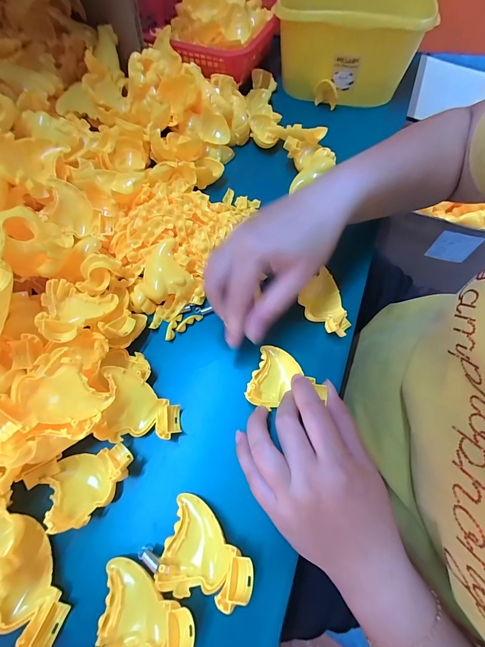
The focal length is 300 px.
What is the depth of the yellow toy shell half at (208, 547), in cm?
20.8
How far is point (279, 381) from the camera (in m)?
0.251
